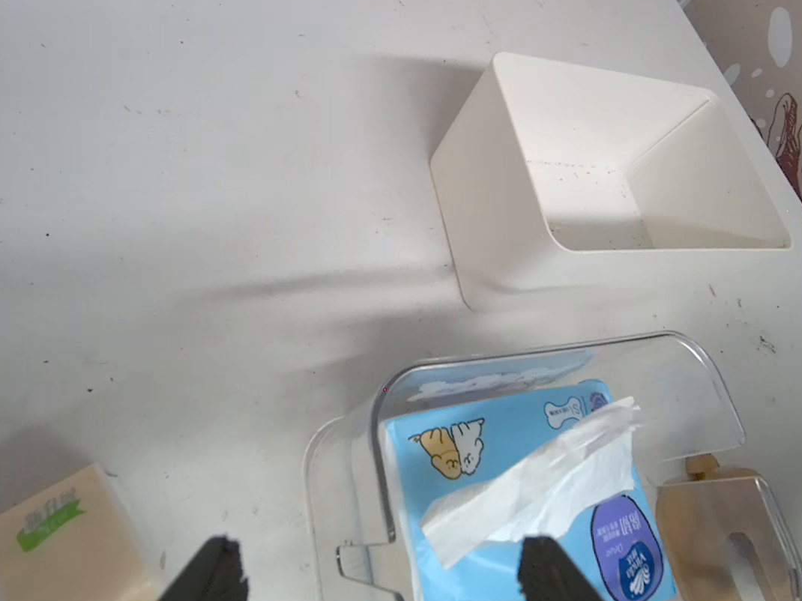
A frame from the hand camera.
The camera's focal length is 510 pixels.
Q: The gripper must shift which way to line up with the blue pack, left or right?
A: Right, I think.
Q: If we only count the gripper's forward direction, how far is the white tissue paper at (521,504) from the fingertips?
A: It's 69 mm.
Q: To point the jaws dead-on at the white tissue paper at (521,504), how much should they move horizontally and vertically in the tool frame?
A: The alignment correction needed for the white tissue paper at (521,504) in the end effector's frame is 51 mm to the right and 70 mm down.
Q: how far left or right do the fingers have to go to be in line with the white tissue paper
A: 51 mm to the right to line up with the white tissue paper.
